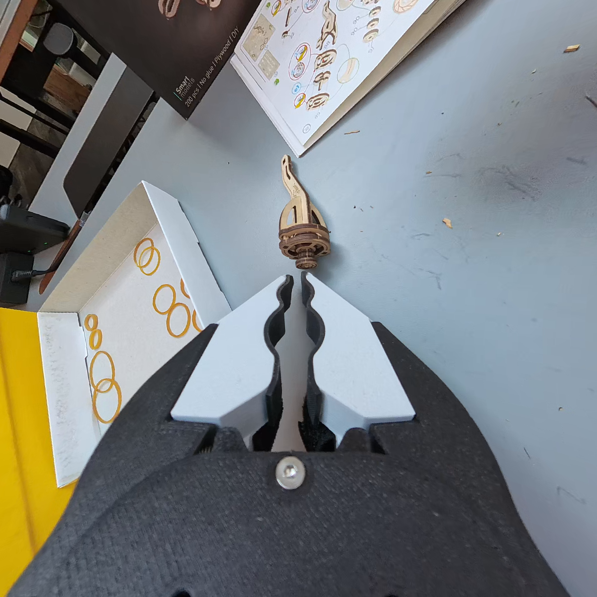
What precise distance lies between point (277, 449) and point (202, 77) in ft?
1.022

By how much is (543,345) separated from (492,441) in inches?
1.83

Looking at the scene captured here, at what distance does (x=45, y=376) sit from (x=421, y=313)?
1.030ft

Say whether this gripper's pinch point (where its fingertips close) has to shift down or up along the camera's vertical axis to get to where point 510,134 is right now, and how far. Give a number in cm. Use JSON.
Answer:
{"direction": "up", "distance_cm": 6.6}

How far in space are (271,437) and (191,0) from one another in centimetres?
32.0

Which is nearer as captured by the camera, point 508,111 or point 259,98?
point 508,111

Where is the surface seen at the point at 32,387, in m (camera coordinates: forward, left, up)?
(0.230, 0.244, -0.082)

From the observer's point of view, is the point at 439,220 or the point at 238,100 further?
the point at 238,100

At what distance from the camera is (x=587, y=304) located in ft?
0.334

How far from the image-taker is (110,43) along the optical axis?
0.181 meters

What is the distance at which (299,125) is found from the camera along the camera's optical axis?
0.178 m

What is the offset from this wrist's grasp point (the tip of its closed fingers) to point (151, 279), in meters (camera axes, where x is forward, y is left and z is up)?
(0.079, 0.136, 0.004)

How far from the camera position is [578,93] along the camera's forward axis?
4.46 inches

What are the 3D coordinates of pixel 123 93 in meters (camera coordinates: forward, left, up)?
(0.313, 0.218, 0.256)

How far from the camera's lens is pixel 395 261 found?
13.9 centimetres

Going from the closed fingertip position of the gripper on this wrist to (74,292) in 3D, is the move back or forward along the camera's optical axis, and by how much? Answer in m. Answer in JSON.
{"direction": "forward", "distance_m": 0.106}

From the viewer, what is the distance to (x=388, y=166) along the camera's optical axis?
148 millimetres

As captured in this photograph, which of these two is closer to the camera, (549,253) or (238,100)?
(549,253)

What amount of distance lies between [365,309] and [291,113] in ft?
0.503

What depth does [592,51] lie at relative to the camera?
11.3 cm

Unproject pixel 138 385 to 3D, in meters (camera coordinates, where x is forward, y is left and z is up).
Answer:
(0.218, 0.139, -0.075)

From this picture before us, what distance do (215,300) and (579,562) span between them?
205 millimetres

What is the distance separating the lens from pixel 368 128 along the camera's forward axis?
0.158 meters

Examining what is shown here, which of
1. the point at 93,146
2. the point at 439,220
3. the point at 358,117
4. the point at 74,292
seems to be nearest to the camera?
the point at 439,220

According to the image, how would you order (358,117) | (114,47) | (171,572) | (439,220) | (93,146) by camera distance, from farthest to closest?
(93,146)
(114,47)
(358,117)
(439,220)
(171,572)

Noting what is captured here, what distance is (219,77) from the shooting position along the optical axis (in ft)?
0.762

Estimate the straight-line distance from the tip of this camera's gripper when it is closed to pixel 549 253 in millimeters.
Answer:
119
